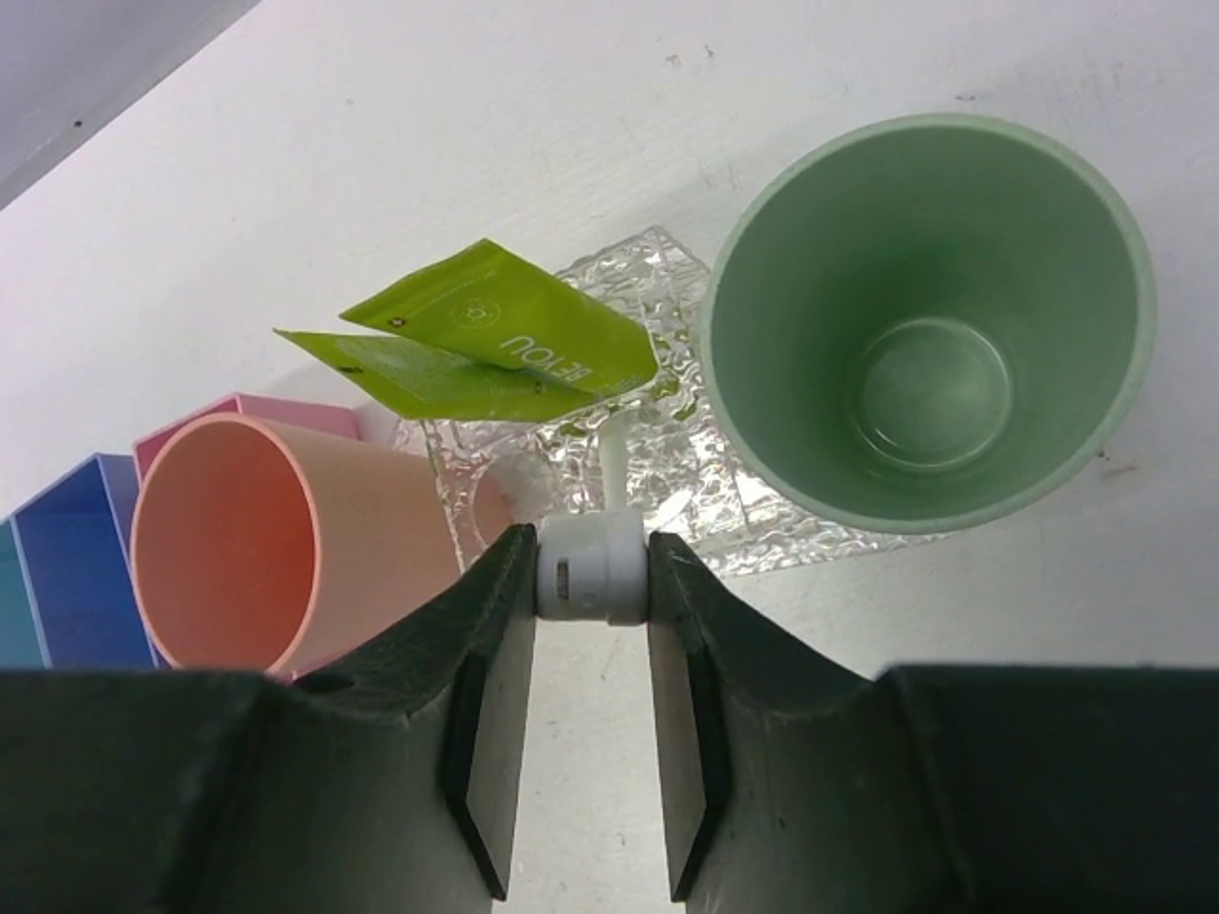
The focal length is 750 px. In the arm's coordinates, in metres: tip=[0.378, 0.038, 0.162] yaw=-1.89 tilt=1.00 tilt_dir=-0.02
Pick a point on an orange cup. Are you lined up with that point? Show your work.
Orange cup: pixel (286, 541)
Going straight down, the gripper lands at: (590, 548)
Gap right in the picture ≈ -0.176 m
Gap up in the picture ≈ -0.007 m
Picture right, in the arm's axes = (cos(yaw), sin(yaw)) = (cos(-1.89), sin(-1.89)) = (-0.314, -0.949)
Picture up, in the arm's axes = (-sin(yaw), cos(yaw)) = (0.949, -0.314)
Move = gap right × picture right + gap up × picture up = -0.176 × (-0.314, -0.949) + (-0.007) × (0.949, -0.314) = (0.049, 0.169) m
New position = tip + move = (0.378, 0.038) + (0.049, 0.169) = (0.427, 0.207) m
Length of the move = √(0.049² + 0.169²) = 0.176 m
Lined up (within 0.02 m)? 0.176 ≥ 0.02, so no
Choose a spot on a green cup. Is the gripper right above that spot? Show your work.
Green cup: pixel (928, 332)
Going straight down, the gripper lands at: (590, 548)
Gap right in the picture ≈ 0.060 m
Gap up in the picture ≈ 0.070 m
Picture right, in the arm's axes = (cos(yaw), sin(yaw)) = (cos(-1.89), sin(-1.89)) = (-0.314, -0.949)
Picture up, in the arm's axes = (-sin(yaw), cos(yaw)) = (0.949, -0.314)
Move = gap right × picture right + gap up × picture up = 0.060 × (-0.314, -0.949) + 0.070 × (0.949, -0.314) = (0.048, -0.079) m
New position = tip + move = (0.378, 0.038) + (0.048, -0.079) = (0.426, -0.041) m
Length of the move = √(0.048² + (-0.079)²) = 0.092 m
Lined up (within 0.02 m)? 0.092 ≥ 0.02, so no
